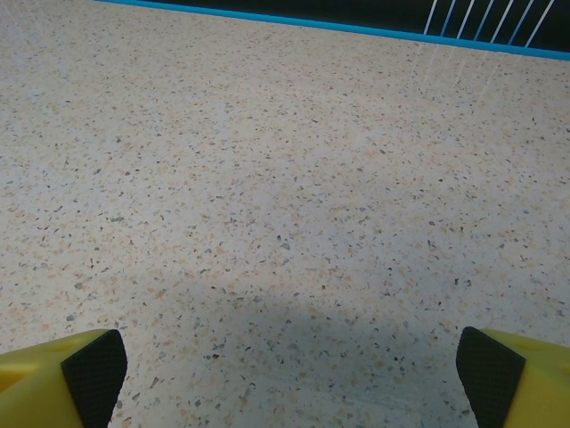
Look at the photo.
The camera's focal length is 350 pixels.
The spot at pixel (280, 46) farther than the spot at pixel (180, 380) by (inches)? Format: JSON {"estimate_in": 7.6}
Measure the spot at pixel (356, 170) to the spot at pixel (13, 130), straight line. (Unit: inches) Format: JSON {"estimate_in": 9.9}
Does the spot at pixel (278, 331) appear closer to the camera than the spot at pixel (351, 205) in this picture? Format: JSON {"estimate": true}
